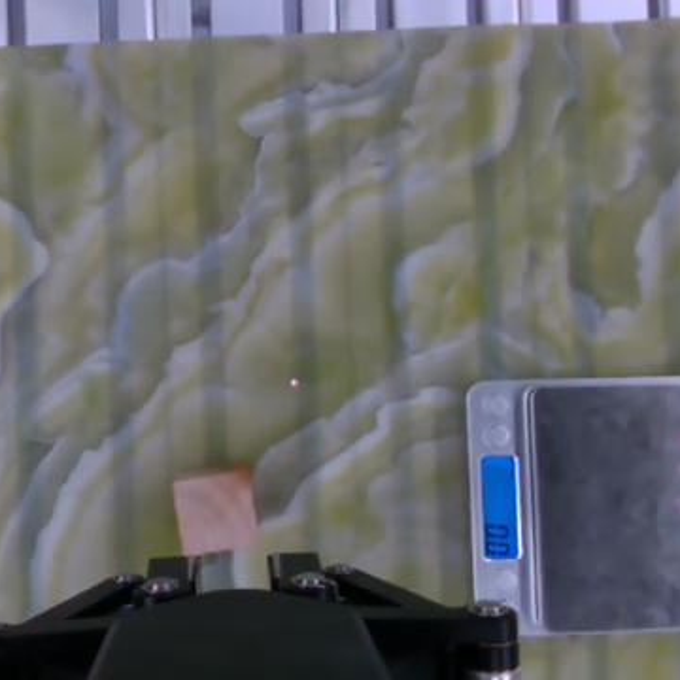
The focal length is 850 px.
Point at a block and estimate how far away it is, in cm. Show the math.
Position in the image: (216, 501)
Endpoints: (209, 470), (222, 551)
Size in the image = sqrt((222 - 209)^2 + (551 - 470)^2) = 82 px
Actual size: about 3.2 cm
Depth = focal length * actual size / size in the image = 850 * 3.2 / 82 = 33.2 cm
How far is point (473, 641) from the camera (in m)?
0.13
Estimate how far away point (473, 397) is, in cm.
35.8
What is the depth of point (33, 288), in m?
0.37
